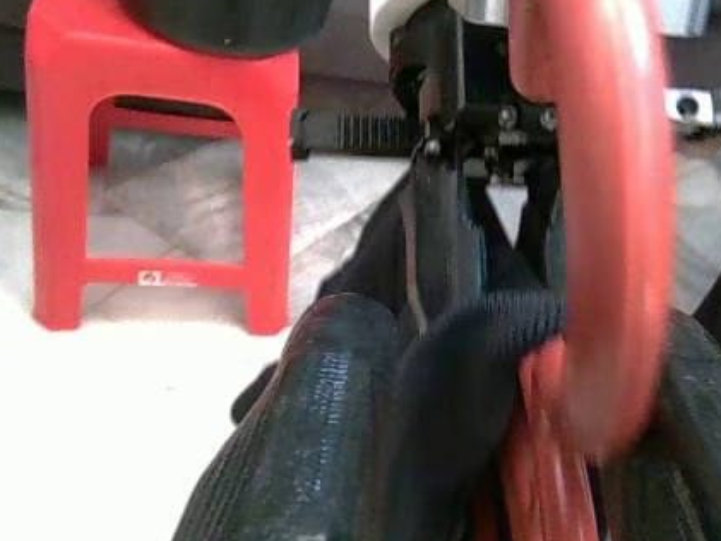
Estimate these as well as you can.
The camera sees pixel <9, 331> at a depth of 0.920 m.
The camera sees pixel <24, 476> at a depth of 0.817 m.
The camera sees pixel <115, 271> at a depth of 0.896 m.
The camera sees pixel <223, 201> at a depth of 1.152 m.
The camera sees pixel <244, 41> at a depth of 0.714 m.
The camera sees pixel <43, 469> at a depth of 0.825 m.
